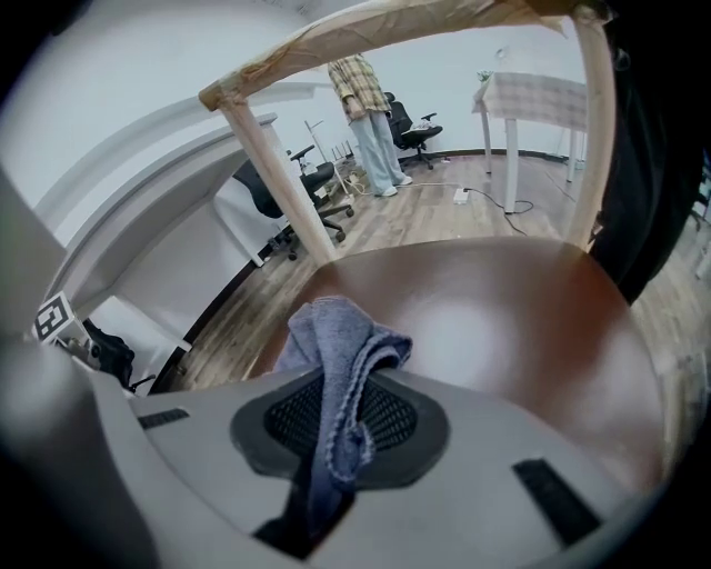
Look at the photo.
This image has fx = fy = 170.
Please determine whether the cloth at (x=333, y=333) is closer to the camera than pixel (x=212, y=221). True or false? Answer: True.
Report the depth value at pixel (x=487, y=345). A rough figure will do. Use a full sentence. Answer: Relative to the camera, pixel (x=487, y=345) sits at a depth of 0.09 meters.
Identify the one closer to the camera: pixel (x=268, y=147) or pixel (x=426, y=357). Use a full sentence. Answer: Between pixel (x=268, y=147) and pixel (x=426, y=357), the one that comes first in depth is pixel (x=426, y=357).
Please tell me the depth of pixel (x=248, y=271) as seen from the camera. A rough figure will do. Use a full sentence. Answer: Pixel (x=248, y=271) appears at a camera distance of 1.36 meters.
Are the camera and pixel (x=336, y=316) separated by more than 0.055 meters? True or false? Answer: True.
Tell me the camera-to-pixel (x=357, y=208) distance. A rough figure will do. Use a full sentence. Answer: The distance from the camera to pixel (x=357, y=208) is 1.47 meters.
